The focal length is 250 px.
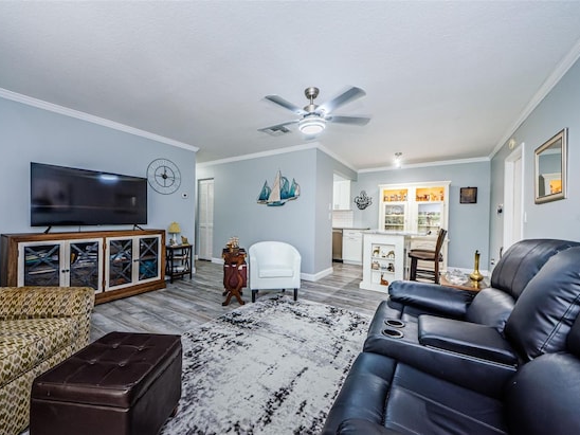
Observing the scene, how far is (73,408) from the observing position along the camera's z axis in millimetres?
1037

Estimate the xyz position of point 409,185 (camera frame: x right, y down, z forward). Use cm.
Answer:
(273, -74, 606)

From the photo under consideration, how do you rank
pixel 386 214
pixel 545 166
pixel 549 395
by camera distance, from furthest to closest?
pixel 386 214 → pixel 545 166 → pixel 549 395

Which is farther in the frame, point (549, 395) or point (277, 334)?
point (277, 334)

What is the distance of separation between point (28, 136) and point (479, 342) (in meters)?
4.47

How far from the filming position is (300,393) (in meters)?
1.68

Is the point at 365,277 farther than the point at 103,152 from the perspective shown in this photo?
Yes

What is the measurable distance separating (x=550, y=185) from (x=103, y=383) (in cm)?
356

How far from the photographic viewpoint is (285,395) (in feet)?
5.41

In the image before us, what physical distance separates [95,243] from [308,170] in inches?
132

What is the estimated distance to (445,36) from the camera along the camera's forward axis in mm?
1870

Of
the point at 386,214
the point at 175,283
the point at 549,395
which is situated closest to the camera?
the point at 549,395

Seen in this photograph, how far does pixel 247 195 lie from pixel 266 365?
377cm

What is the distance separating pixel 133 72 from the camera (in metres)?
2.23

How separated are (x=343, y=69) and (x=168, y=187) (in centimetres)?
341

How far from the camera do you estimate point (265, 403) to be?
1.56 metres

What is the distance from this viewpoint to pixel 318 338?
7.95ft

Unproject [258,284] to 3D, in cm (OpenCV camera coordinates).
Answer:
(-43, 88, 329)

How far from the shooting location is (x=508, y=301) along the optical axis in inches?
63.0

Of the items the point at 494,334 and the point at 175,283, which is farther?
the point at 175,283

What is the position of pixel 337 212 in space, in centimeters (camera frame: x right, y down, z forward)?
(126, -15, 708)

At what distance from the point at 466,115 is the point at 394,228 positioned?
335 centimetres

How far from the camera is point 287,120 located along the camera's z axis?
3403mm
